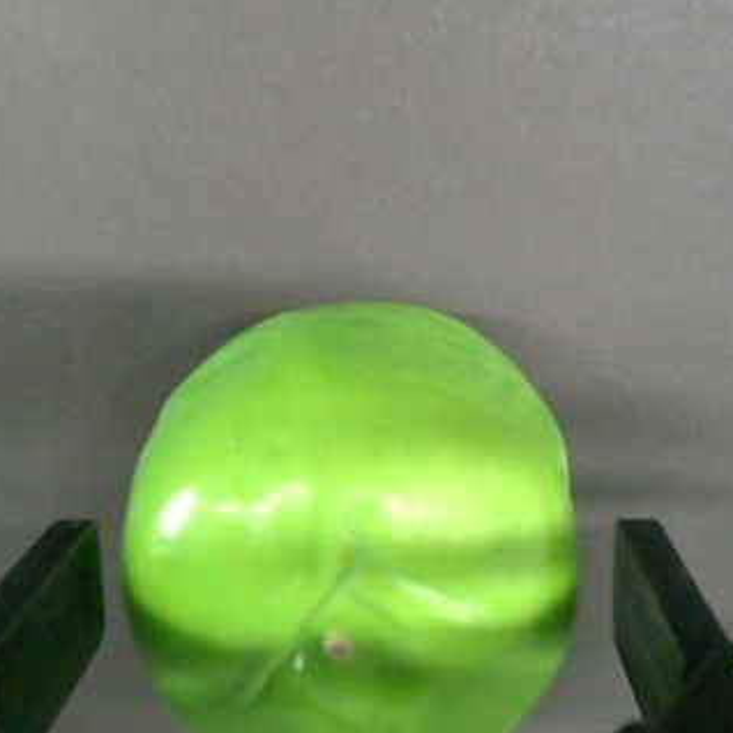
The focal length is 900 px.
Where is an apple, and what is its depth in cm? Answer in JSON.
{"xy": [349, 558], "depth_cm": 12.2}
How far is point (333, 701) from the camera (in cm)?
12.4
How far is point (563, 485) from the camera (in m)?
0.14
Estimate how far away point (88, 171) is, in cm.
18.3
